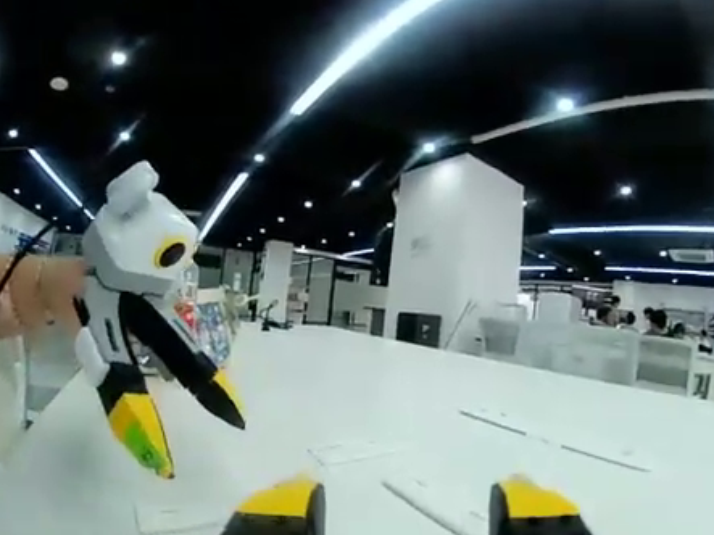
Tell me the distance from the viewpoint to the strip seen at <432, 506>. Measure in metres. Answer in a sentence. The z-distance from the camera to the strip seen at <432, 506> is 0.20 m.
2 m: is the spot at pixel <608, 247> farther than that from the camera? yes
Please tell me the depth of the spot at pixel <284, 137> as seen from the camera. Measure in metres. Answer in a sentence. Measured from the camera, the spot at pixel <284, 137> is 3.63 m away.
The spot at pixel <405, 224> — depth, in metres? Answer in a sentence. The spot at pixel <405, 224> lies at roughly 3.55 m from the camera.
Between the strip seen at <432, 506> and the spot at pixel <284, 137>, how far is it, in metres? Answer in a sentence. The straight-line distance between the spot at pixel <284, 137> and the strip seen at <432, 506> is 3.91 m.
